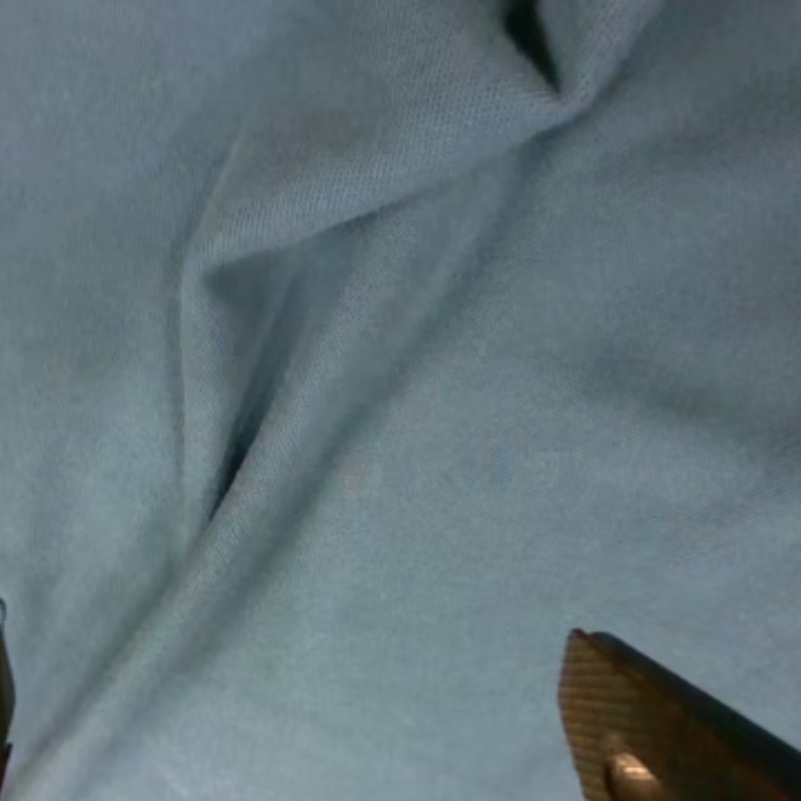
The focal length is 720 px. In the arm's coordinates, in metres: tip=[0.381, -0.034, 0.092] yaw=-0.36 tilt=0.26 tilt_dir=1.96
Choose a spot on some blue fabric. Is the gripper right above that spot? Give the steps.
Blue fabric: at (305, 345)
Going straight down, the gripper lands at: (374, 439)
Error right in the picture ~ -0.019 m
Error up in the picture ~ 0.025 m
Picture right, in the arm's axes = (cos(yaw), sin(yaw)) = (cos(-0.36), sin(-0.36)) = (0.936, -0.352)
Picture up, in the arm's axes = (-sin(yaw), cos(yaw)) = (0.352, 0.936)
Move = error right * picture right + error up * picture up = -0.019 * (0.936, -0.352) + 0.025 * (0.352, 0.936) = (-0.009, 0.030) m
Goal = tip + move = (0.381, -0.034) + (-0.009, 0.030) = (0.372, -0.004) m
Distance to move = sqrt((-0.009)**2 + 0.030**2) = 0.031 m
Lined up (within 0.02 m)? 0.031 >= 0.02, so no
